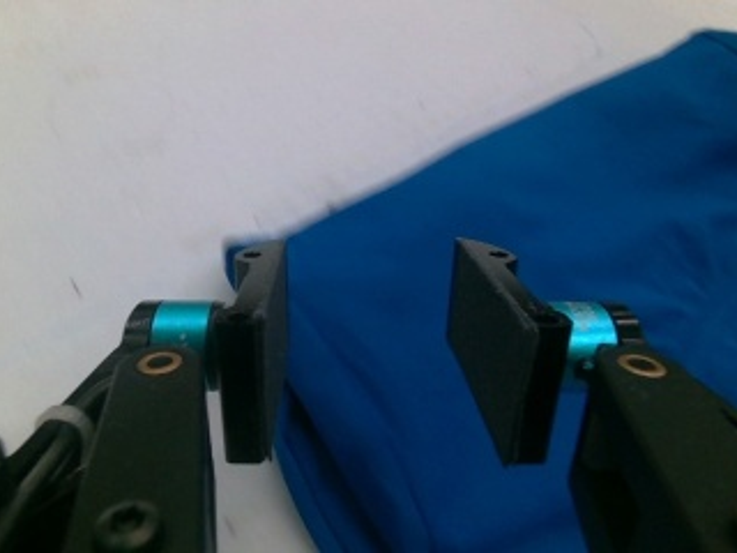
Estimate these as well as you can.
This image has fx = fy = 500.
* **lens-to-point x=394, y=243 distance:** 18.6 cm.
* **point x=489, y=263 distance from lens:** 10.0 cm.
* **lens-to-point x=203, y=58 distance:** 23.2 cm.
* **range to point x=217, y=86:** 22.3 cm.
